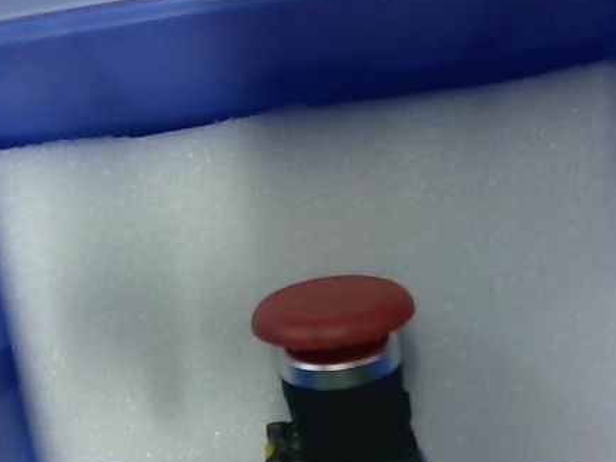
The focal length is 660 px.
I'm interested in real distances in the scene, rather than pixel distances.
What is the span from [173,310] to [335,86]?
0.073 meters

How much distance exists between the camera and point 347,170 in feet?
0.568

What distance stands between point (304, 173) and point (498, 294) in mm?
61

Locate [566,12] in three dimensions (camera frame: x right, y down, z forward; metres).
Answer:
(0.058, -0.049, 0.151)

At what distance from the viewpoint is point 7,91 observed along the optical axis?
0.493 feet

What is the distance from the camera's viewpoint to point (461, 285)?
0.178m

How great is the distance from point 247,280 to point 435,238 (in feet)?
0.168

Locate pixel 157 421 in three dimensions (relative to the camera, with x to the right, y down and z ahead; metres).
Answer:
(-0.042, 0.053, 0.181)

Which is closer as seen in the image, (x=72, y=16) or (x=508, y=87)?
(x=72, y=16)

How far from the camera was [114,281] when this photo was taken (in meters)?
0.175

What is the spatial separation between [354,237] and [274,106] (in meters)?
0.040

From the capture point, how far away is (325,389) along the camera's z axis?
0.486ft

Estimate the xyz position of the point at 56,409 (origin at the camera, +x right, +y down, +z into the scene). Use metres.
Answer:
(-0.069, 0.049, 0.179)

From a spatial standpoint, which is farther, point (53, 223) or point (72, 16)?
point (53, 223)

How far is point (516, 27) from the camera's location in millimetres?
153

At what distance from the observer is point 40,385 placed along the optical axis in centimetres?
17.8

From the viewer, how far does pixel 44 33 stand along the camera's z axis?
13.4 cm

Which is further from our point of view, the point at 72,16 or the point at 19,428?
the point at 19,428

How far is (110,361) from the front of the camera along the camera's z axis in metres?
0.178

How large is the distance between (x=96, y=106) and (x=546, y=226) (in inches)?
4.68
